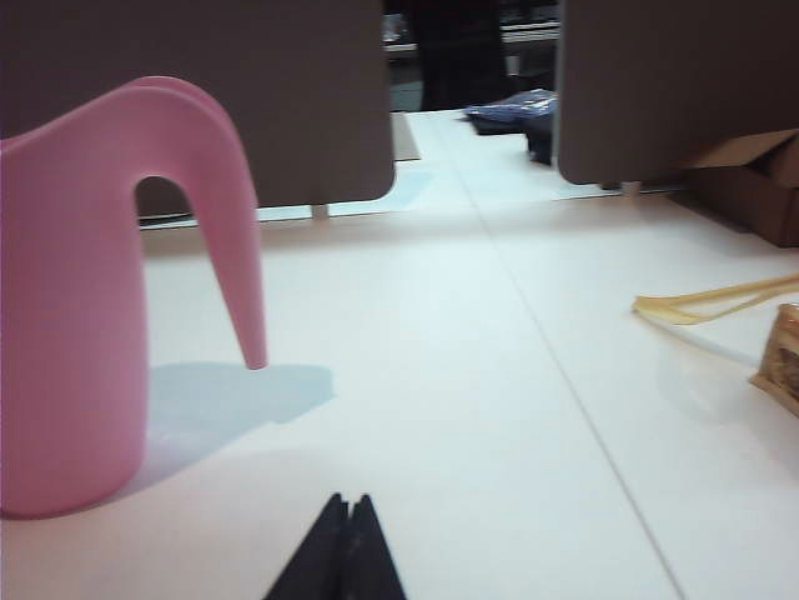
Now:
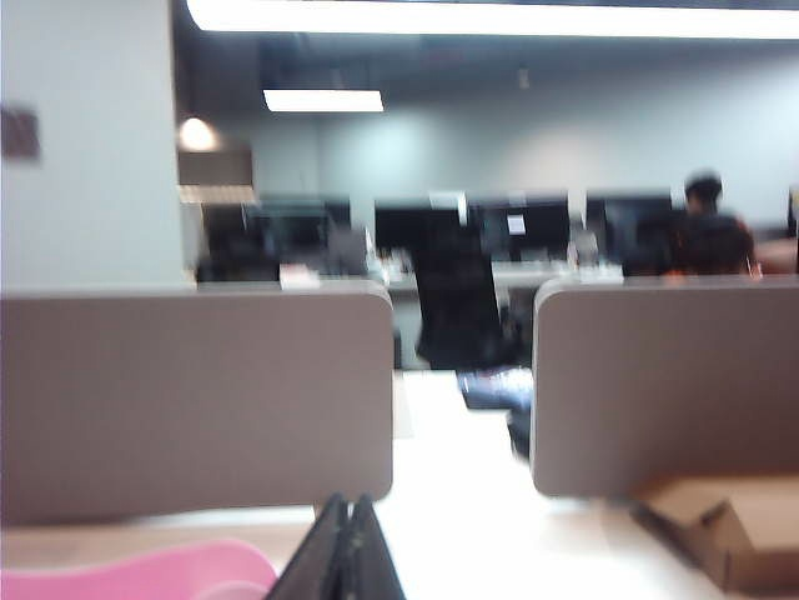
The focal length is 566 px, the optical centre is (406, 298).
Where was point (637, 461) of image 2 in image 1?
[681, 130]
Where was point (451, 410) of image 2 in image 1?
[460, 136]
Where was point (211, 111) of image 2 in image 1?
out of view
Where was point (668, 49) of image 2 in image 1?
out of view
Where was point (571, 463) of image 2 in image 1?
[603, 137]
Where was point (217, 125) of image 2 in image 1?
out of view
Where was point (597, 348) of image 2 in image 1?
out of view
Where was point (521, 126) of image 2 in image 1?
out of view
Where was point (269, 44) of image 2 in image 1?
out of view
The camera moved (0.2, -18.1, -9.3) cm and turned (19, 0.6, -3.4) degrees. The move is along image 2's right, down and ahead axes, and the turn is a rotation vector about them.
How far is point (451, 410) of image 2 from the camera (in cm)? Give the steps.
In image 1: (460, 136)
Lens distortion: small
With the camera's turn undone = (460, 136) rotated by (-19, -0.6, 3.4) degrees = (456, 331)
Disparity in y = 331 − 410 = -79 px
Pixels from centre = 331 − 298 = 33 px
Depth = (focal length × move down − pixels from centre × move ahead) / disparity = (566 × (-18.1) − 33 × (-9.3)) / (-79) = (-10244.6 − (-306.9)) / (-79) = -9937.7 / (-79) = 125.8 cm
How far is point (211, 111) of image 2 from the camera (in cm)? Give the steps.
In image 1: out of view, so can't triangulate
Depth ≈ 566.3 cm
